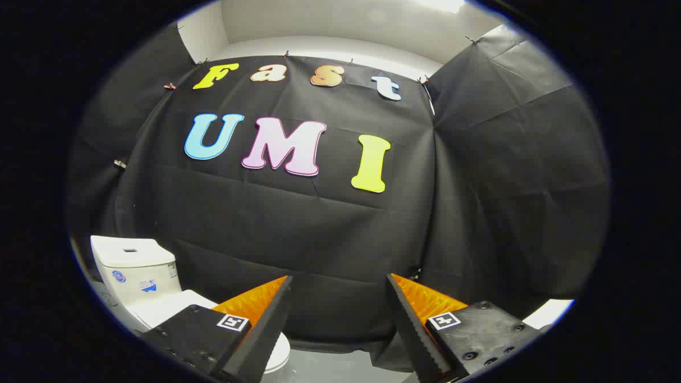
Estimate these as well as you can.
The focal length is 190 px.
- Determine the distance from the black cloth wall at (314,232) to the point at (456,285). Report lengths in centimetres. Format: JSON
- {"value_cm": 65.9}
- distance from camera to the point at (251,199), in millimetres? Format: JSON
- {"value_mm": 713}
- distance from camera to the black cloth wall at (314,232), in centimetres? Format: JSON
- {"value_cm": 72.4}
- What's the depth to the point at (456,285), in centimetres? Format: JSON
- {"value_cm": 56.9}
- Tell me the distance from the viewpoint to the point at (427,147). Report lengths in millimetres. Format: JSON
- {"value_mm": 890}
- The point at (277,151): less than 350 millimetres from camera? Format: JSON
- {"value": false}
